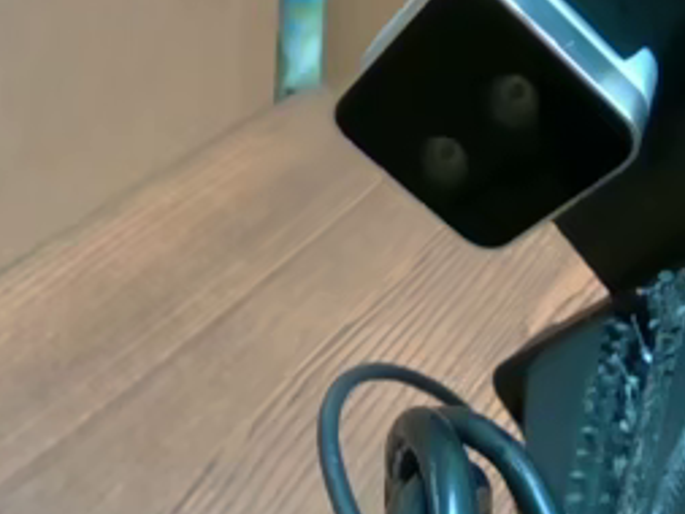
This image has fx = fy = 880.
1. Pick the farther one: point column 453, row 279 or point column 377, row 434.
Point column 453, row 279, by depth.
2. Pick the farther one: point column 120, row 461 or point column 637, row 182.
Point column 120, row 461, by depth.
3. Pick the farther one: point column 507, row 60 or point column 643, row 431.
Point column 507, row 60, by depth.
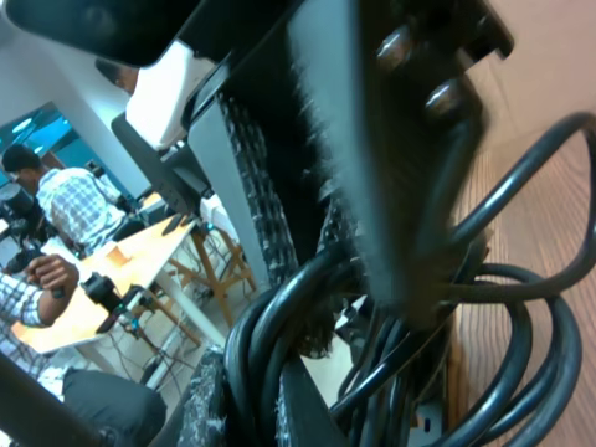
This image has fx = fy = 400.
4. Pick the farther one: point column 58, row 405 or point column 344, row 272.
Point column 58, row 405, by depth.
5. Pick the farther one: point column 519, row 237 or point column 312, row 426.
Point column 519, row 237, by depth.
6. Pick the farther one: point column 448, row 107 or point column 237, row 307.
Point column 237, row 307, by depth.
